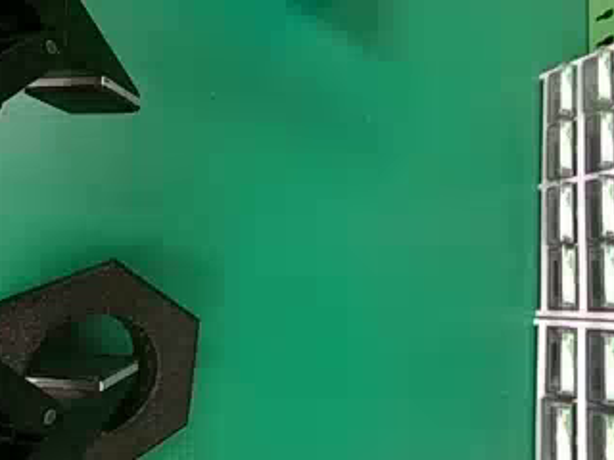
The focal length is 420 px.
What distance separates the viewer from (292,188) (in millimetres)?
306

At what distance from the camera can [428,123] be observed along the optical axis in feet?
1.323

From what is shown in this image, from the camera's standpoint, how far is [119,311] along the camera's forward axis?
0.183m

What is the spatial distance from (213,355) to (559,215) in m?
0.429

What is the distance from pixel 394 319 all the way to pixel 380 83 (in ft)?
0.689

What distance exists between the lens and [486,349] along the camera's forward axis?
0.416 meters

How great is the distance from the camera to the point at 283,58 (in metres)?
0.315

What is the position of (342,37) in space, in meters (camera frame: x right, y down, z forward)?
(0.031, -0.165, 0.353)

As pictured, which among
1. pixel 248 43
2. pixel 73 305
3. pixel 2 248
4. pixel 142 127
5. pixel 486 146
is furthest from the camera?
pixel 486 146

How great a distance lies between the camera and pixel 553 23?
23.21 inches

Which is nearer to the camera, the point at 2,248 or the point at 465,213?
the point at 2,248

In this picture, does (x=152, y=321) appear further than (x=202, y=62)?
No

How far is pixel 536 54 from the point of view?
549 millimetres

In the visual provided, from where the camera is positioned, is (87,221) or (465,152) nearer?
(87,221)

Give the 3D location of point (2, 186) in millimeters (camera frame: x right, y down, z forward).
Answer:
(-150, -21, 210)

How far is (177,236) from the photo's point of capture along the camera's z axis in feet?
0.837

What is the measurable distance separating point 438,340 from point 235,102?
0.888 feet

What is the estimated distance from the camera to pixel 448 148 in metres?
0.416

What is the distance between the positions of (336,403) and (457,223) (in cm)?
21.6

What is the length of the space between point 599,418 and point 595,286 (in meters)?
0.134

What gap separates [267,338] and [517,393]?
31.7 centimetres

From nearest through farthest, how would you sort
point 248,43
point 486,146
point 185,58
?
point 185,58
point 248,43
point 486,146

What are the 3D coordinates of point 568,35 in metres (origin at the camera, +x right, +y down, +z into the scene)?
(0.403, -0.300, 0.616)
